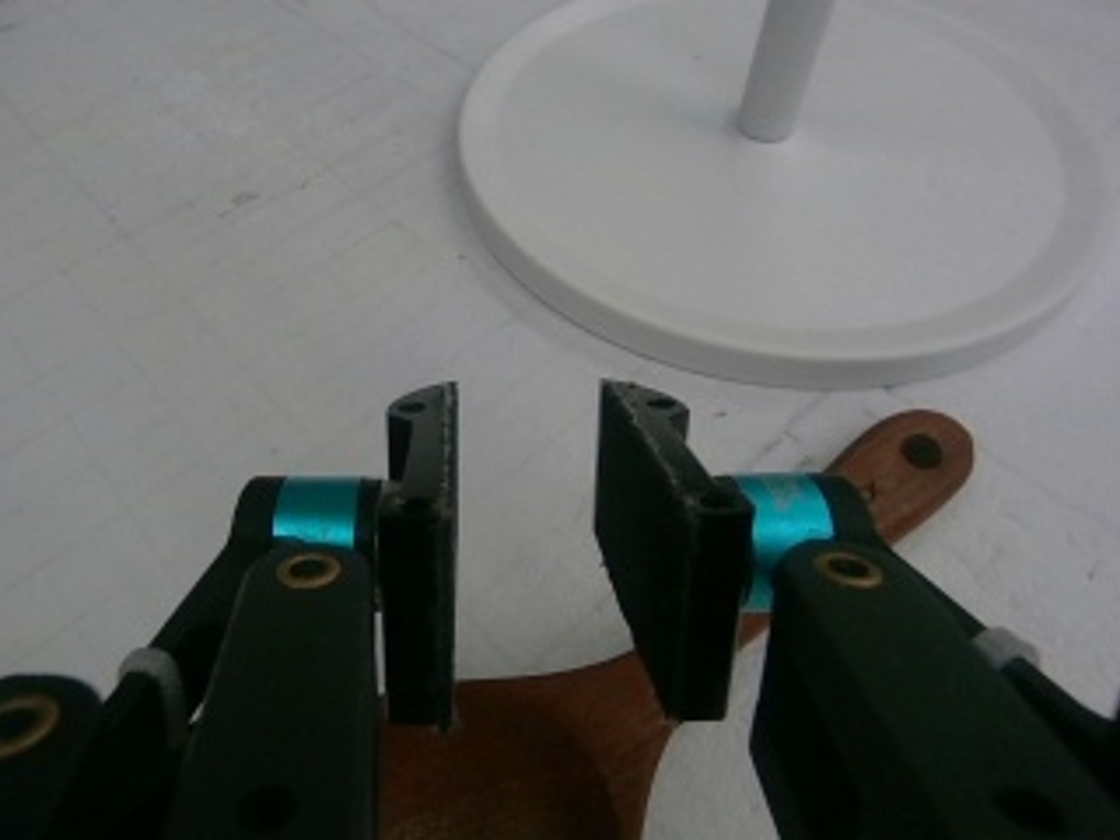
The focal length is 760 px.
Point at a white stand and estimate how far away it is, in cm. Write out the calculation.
Position in the image: (845, 257)
Edges: (470, 194), (1107, 194)
Size in the image = 1107 - 470 = 637 px
Real size: about 19.1 cm
Distance from the camera = focal length * real size / size in the image = 760 * 19.1 / 637 = 22.8 cm
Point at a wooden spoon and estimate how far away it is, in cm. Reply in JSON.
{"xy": [540, 768], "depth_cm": 14.1}
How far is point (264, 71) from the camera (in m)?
0.309
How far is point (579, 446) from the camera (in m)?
0.197
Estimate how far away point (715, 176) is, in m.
0.237
